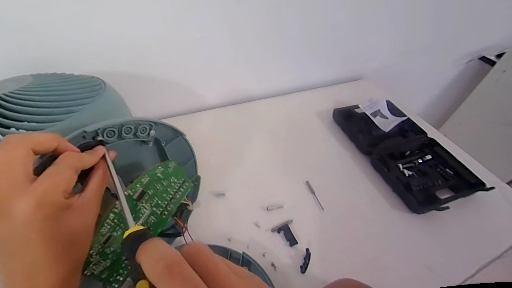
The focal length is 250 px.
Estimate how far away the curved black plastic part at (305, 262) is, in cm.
44.1
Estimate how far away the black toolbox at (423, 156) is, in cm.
64.4
